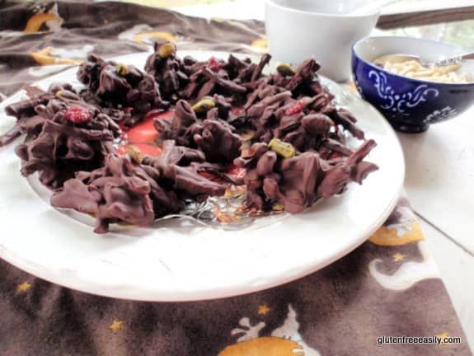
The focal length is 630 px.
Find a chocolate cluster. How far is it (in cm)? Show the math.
Location: (137, 187)
Edges: (51, 203), (222, 185)
Apparent size = √((222 − 51)² + (203 − 185)²) = 172 px
Physical size ≈ 9.0 cm
Depth = focal length × physical size ÷ apparent size = 630 × 9.0 ÷ 172 = 33.0 cm
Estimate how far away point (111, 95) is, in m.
0.445
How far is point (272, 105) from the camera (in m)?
0.412
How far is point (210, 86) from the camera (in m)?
0.461
